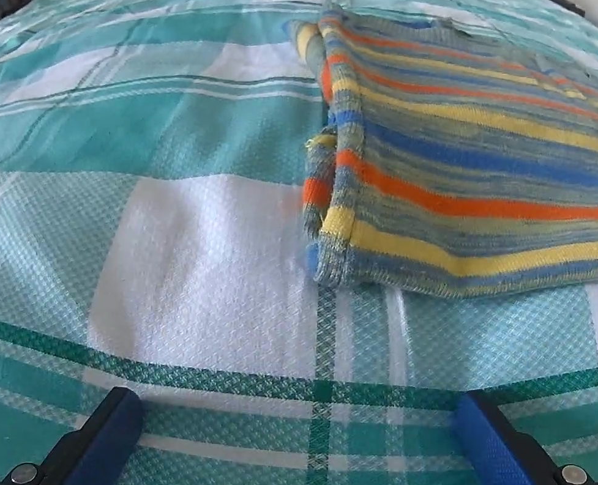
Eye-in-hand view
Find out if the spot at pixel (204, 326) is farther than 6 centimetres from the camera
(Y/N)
Y
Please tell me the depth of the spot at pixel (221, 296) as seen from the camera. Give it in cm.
10.6 centimetres
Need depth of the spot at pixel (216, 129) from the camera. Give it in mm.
164 millimetres
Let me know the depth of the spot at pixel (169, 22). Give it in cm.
28.3 centimetres
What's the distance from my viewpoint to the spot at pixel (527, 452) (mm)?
61 millimetres
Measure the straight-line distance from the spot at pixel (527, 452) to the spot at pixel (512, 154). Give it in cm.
13.5 centimetres
